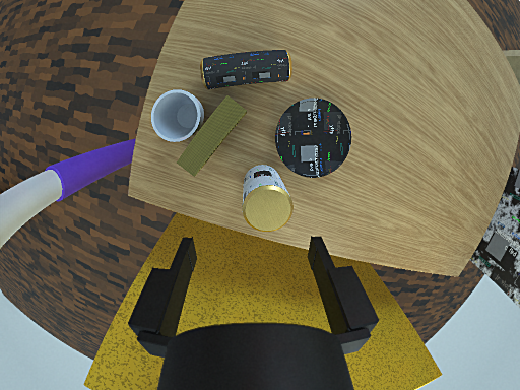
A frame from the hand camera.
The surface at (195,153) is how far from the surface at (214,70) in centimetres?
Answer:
Roughly 12.5 cm
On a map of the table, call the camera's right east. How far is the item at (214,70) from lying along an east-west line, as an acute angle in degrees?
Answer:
Roughly 6 degrees
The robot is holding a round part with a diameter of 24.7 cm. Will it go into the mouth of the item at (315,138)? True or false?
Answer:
False
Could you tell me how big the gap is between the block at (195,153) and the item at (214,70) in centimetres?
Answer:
Roughly 2.1 cm
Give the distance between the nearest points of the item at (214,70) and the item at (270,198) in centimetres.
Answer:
Roughly 13.7 cm
